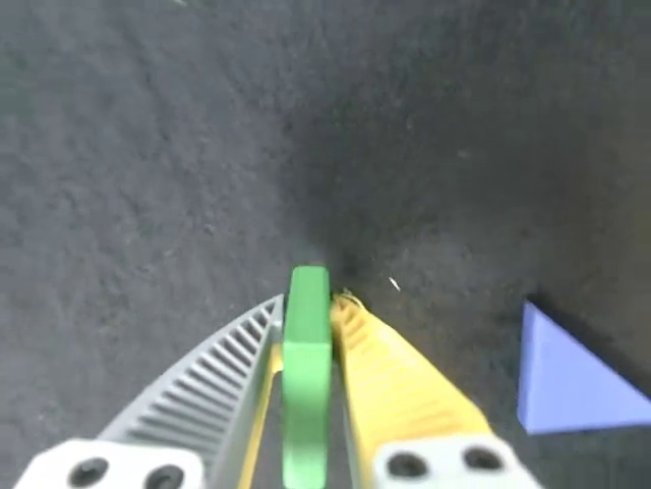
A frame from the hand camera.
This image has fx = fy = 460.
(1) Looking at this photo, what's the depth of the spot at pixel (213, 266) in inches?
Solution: About 5 inches from the camera.
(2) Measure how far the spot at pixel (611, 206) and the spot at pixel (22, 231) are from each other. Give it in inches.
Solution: Looks like 7 inches.
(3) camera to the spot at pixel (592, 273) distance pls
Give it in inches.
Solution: About 5 inches.
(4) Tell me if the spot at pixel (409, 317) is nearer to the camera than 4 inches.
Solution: nope
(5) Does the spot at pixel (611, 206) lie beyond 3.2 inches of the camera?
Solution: yep
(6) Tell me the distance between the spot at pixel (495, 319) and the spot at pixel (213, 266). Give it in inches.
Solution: ~3 inches
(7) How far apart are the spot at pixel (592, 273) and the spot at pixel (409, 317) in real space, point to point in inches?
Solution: I get 2 inches.
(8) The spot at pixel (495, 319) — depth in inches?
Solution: 6 inches.
